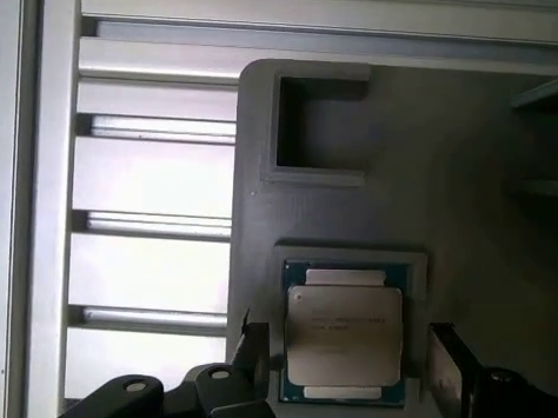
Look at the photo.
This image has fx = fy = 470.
The photo places the cpu at pixel (x=345, y=339) at a depth of 0.170 m.
A string stretched from the cpu at pixel (x=345, y=339) to point (x=237, y=31) would measure 0.128 m.
From the viewpoint of this photo, point (x=168, y=234) is 0.196 m away.
The z-distance from the camera to point (x=237, y=31) is 0.188 m.
In this image, the depth of point (x=383, y=359) is roughly 0.170 m.
